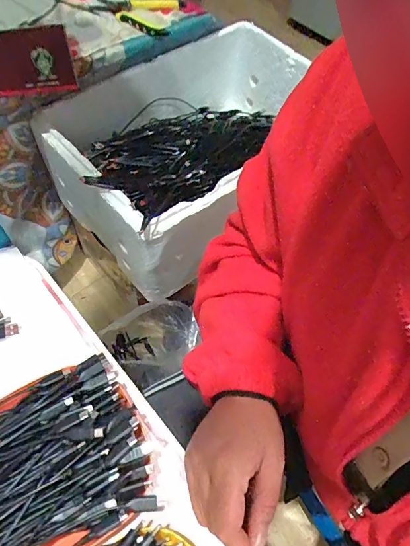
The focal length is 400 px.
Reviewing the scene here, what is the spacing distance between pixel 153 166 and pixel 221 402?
434 mm

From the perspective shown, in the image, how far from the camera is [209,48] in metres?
0.81

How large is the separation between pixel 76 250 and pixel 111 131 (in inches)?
12.84

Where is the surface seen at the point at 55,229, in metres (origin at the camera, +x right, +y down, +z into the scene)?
(-0.336, -0.097, 0.889)

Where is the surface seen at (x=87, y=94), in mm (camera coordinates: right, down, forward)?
(-204, -309, 687)

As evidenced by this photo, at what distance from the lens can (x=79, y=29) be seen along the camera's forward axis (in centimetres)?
59.4

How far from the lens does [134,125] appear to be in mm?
740

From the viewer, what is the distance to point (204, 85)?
33.37 inches

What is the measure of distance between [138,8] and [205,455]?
706 mm

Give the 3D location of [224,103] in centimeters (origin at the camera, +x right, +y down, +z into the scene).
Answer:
(4.5, -39.0, 91.1)

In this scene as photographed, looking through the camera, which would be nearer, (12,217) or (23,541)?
(23,541)

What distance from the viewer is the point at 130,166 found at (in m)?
0.65

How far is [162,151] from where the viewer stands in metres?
0.67

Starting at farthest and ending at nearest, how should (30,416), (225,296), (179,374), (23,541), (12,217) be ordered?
(12,217)
(179,374)
(225,296)
(30,416)
(23,541)

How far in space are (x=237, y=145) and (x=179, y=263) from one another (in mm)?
244

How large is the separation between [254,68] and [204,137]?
286mm

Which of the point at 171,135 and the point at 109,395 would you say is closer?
the point at 109,395

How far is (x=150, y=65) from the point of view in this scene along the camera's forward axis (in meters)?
0.74

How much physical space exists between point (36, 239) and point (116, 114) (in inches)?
12.74

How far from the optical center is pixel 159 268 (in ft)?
2.14

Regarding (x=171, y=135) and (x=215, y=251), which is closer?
(x=215, y=251)

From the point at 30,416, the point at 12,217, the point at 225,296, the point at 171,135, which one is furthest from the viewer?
the point at 12,217

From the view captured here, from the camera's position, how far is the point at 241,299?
1.291ft
